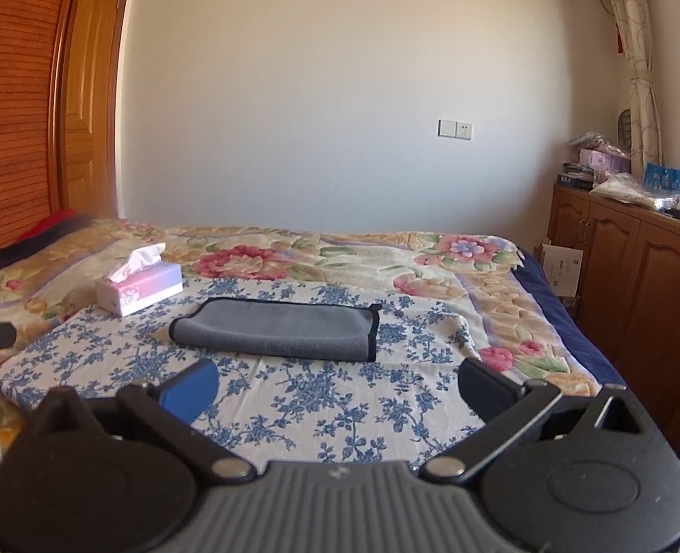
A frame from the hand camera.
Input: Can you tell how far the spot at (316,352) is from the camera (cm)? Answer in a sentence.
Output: The range from the camera to the spot at (316,352) is 43 cm.
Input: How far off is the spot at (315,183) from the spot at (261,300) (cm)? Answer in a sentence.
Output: The actual distance between the spot at (261,300) and the spot at (315,183) is close to 116 cm.
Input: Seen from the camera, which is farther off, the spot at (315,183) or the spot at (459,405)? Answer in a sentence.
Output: Seen from the camera, of the spot at (315,183) and the spot at (459,405) the further one is the spot at (315,183).
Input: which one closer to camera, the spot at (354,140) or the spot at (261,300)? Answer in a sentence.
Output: Of the spot at (354,140) and the spot at (261,300), the shallower in depth is the spot at (261,300).
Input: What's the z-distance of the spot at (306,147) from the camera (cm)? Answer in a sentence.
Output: The z-distance from the camera to the spot at (306,147) is 160 cm.
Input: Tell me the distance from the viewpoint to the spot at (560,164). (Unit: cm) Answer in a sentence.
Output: From the lens, the spot at (560,164) is about 147 cm away.
